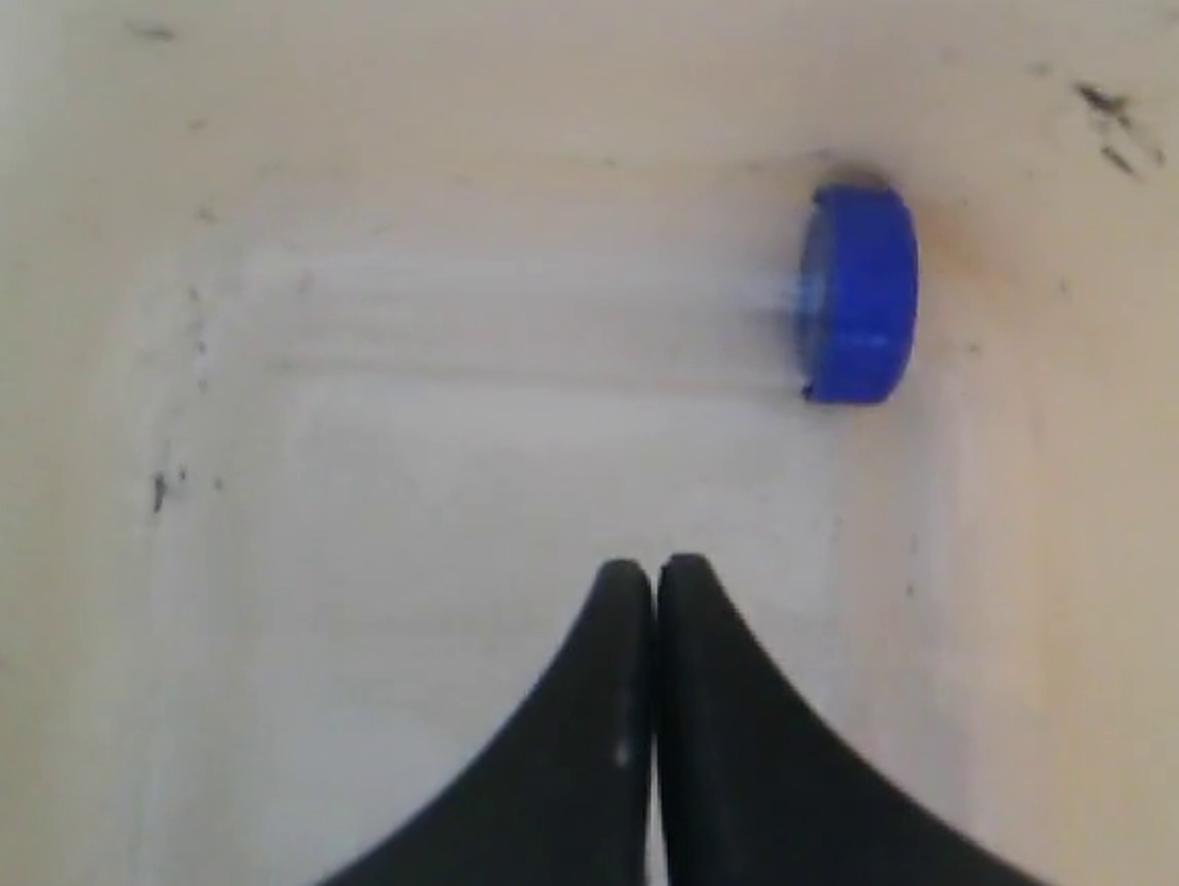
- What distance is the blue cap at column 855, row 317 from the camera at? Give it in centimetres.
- 16.0 cm.
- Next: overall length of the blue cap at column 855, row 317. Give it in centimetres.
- 3.6 cm.
